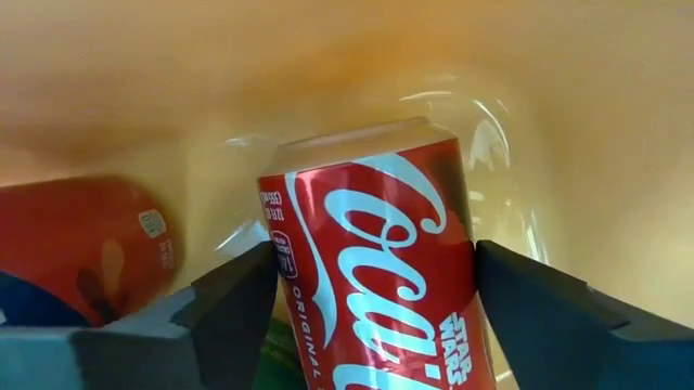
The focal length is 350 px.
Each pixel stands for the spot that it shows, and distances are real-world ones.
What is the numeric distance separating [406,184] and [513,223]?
8.3 centimetres

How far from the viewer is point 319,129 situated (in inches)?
5.62

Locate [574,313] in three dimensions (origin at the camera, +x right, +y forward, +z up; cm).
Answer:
(4.2, 6.6, -2.2)

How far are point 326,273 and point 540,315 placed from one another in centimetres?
4.9

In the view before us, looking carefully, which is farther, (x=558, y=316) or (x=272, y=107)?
(x=272, y=107)

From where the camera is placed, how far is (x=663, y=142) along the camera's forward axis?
0.132m

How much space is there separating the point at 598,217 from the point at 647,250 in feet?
0.084

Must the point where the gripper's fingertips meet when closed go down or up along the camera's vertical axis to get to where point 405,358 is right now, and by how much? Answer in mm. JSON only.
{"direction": "down", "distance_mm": 20}

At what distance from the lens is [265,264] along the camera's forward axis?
0.091 m

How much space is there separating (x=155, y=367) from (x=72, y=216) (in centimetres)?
9.2

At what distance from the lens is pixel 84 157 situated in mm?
152

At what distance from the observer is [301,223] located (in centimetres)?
8.6

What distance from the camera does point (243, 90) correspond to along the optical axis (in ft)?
0.466

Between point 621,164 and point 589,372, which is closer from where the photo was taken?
point 589,372

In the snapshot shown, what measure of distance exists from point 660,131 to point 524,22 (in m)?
0.067

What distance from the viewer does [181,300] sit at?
0.067 meters

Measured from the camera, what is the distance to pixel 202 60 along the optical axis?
0.140m

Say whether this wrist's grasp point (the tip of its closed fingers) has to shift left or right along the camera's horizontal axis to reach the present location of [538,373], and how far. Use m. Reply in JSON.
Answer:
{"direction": "right", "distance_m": 0.031}

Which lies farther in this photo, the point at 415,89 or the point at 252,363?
the point at 415,89

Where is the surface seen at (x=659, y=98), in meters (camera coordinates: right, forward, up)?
(0.114, 0.128, 0.037)

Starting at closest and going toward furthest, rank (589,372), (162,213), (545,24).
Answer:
(589,372), (545,24), (162,213)

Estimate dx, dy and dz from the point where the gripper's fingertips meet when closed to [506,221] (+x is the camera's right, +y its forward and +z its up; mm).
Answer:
(55, 35, 9)

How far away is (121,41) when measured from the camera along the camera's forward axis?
0.141m

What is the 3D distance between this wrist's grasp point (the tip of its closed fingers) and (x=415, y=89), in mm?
69

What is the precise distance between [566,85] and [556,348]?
10.2 centimetres

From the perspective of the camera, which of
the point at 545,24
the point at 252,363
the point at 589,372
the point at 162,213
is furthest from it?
the point at 162,213

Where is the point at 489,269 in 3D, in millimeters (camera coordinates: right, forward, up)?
(38, 95, -19)
